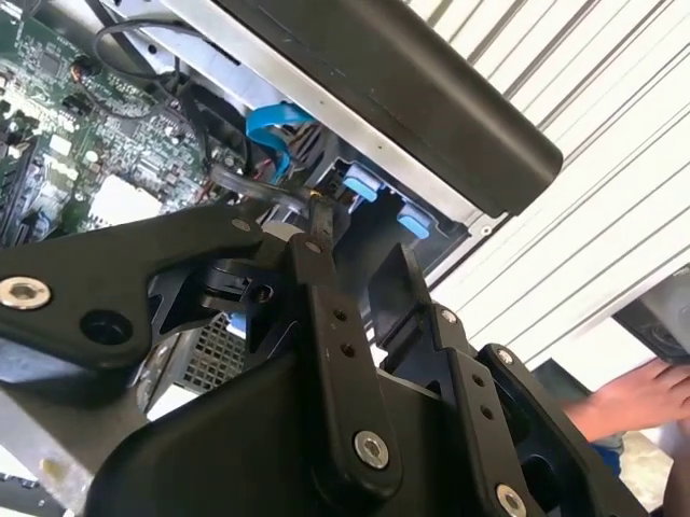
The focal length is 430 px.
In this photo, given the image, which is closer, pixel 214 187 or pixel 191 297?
pixel 191 297

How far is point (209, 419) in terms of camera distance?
6.6 centimetres

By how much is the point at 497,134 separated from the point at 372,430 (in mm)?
135

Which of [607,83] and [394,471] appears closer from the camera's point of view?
[394,471]

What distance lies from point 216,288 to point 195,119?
0.236 meters

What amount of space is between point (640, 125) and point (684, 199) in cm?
8.6

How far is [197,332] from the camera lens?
29.1 centimetres

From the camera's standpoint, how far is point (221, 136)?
326 mm

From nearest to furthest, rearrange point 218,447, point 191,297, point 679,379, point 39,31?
point 218,447, point 191,297, point 39,31, point 679,379

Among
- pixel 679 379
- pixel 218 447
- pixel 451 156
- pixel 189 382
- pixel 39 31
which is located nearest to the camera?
pixel 218 447

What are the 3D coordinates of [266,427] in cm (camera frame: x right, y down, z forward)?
(-1.3, 2.8, 7.0)

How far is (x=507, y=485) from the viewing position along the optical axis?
73 millimetres

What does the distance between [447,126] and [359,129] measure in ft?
0.111

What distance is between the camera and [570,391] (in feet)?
2.411

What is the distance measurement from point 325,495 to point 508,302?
1.305 ft

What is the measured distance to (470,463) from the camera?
2.94 inches

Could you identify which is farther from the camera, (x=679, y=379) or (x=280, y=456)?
(x=679, y=379)

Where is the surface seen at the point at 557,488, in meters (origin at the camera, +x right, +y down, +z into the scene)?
(0.046, 0.049, 0.090)

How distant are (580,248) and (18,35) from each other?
46.9 centimetres

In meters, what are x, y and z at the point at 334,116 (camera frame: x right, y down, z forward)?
(-0.003, -0.053, 0.162)

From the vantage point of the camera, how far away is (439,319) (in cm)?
12.2

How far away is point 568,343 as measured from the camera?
0.460 m

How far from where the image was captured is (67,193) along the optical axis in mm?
347
